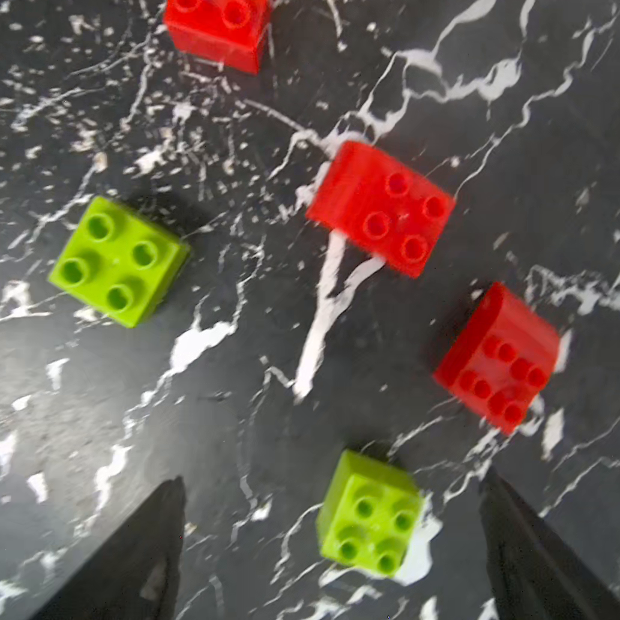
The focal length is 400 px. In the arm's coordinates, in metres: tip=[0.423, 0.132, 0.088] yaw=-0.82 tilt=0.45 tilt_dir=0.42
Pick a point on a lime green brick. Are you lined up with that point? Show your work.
Lime green brick: at (121, 260)
Where the gripper would land: (310, 393)
Error right in the image ≈ -0.067 m
Error up in the image ≈ 0.053 m
Image right, in the arm's axes = (cos(yaw), sin(yaw)) = (cos(-0.82), sin(-0.82)) = (0.682, -0.731)
Image up, in the arm's axes = (-sin(yaw), cos(yaw)) = (0.731, 0.682)
Move = error right × image right + error up × image up = -0.067 × (0.682, -0.731) + 0.053 × (0.731, 0.682) = (-0.007, 0.085) m
Target = tip + move = (0.423, 0.132) + (-0.007, 0.085) = (0.416, 0.217) m
Distance to move = √((-0.007)² + 0.085²) = 0.085 m
Lined up (within 0.02 m)? 0.085 ≥ 0.02, so no
